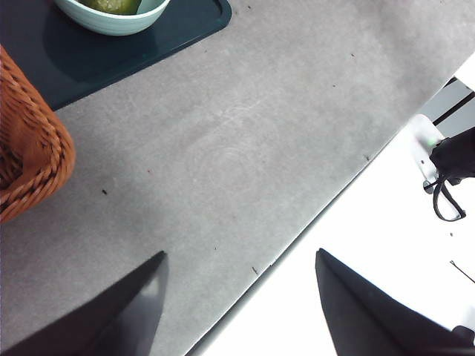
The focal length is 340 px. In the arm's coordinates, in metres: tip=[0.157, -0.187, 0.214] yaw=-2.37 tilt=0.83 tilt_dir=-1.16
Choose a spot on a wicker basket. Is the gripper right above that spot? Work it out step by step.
Wicker basket: at (37, 147)
Where the gripper would land: (162, 297)
Gap right in the picture ≈ -0.107 m
Gap up in the picture ≈ 0.097 m
Picture right, in the arm's axes = (cos(yaw), sin(yaw)) = (cos(-2.37), sin(-2.37)) = (-0.717, -0.697)
Picture up, in the arm's axes = (-sin(yaw), cos(yaw)) = (0.697, -0.717)
Move = gap right × picture right + gap up × picture up = -0.107 × (-0.717, -0.697) + 0.097 × (0.697, -0.717) = (0.144, 0.005) m
Target = tip + move = (0.157, -0.187) + (0.144, 0.005) = (0.301, -0.182) m
Length of the move = √(0.144² + 0.005²) = 0.144 m
Lined up (within 0.02 m)? 0.144 ≥ 0.02, so no
